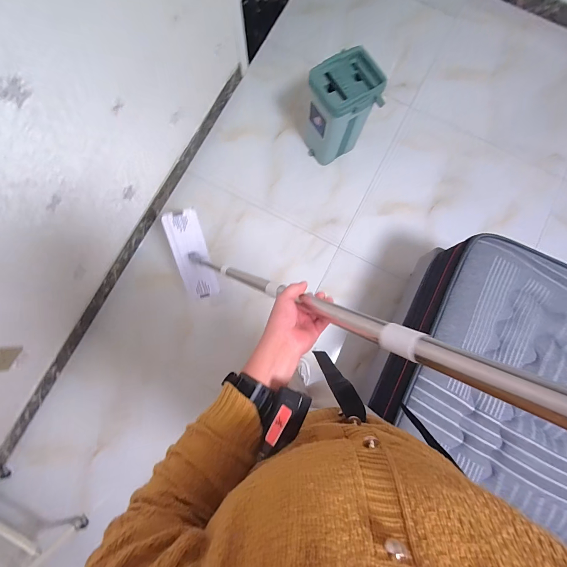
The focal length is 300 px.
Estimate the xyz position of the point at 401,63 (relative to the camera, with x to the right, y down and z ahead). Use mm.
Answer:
(620, -1154, 1575)

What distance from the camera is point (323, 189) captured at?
1407mm

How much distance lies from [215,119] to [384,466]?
1.491 metres

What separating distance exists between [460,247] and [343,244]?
0.499m

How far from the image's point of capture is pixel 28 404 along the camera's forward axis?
3.706 feet

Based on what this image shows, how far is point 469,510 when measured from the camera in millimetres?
201

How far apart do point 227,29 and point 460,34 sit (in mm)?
1191

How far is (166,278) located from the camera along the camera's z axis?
118.1cm

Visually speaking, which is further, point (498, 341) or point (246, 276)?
point (246, 276)

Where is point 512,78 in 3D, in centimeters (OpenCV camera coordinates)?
(121.9, -109.3, 160.1)

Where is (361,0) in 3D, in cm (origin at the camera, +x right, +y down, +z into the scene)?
(38.9, -141.6, 150.5)

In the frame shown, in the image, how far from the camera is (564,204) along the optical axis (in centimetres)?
145.5

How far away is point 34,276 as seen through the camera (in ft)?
2.921

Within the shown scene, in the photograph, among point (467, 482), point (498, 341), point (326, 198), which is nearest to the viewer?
point (467, 482)

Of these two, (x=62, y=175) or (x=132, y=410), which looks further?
(x=132, y=410)

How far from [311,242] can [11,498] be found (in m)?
1.555

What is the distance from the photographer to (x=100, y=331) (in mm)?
1195

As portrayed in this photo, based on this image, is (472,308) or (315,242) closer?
(472,308)

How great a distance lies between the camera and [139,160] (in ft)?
3.543

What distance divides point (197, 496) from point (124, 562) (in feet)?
0.306

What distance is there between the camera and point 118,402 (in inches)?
47.27

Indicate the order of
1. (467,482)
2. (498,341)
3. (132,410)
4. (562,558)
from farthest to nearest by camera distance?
(132,410) > (498,341) > (467,482) > (562,558)

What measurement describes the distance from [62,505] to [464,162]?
7.236 ft
